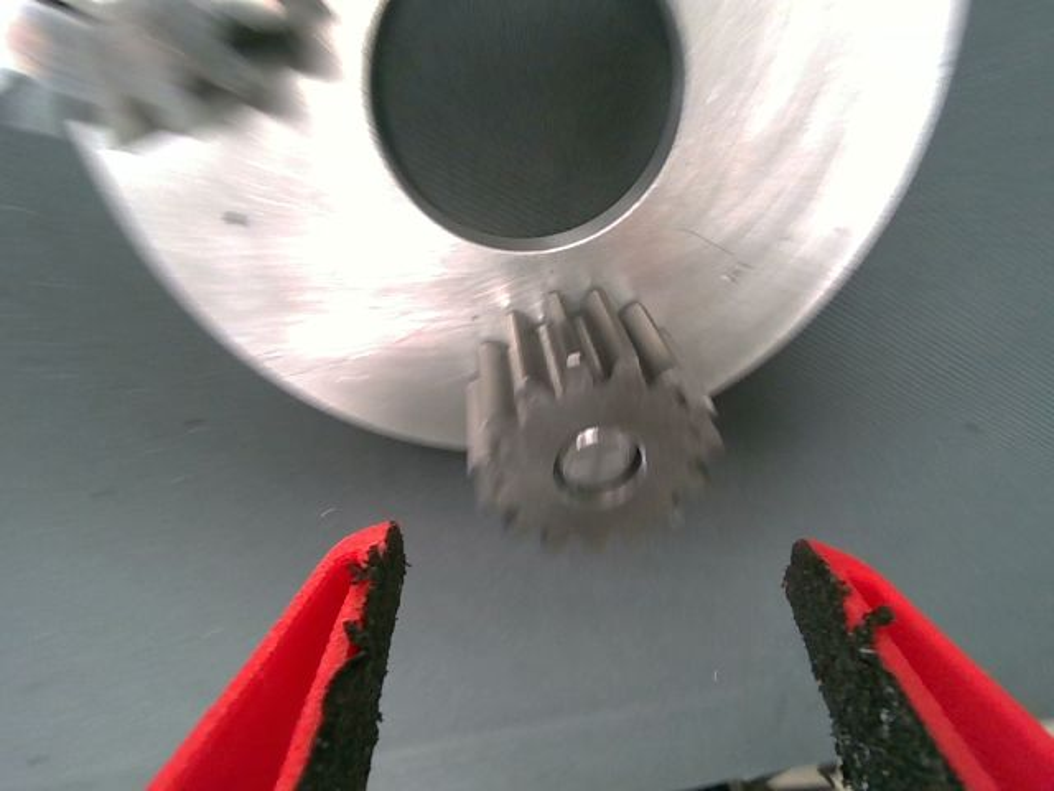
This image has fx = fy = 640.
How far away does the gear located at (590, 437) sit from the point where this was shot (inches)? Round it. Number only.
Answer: 4
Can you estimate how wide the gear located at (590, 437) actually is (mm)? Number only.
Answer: 34
